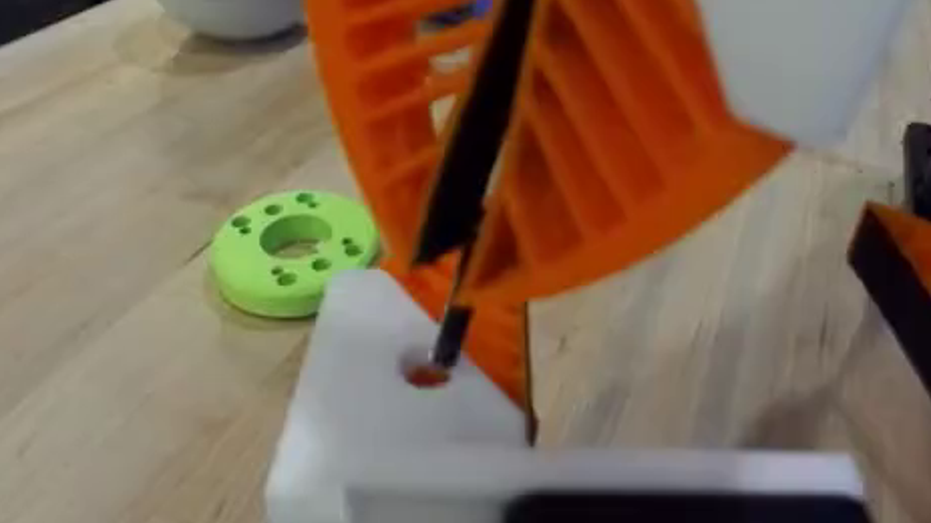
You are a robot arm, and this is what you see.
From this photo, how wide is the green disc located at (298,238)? 8.6 cm.
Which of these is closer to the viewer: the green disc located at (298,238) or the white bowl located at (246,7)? The green disc.
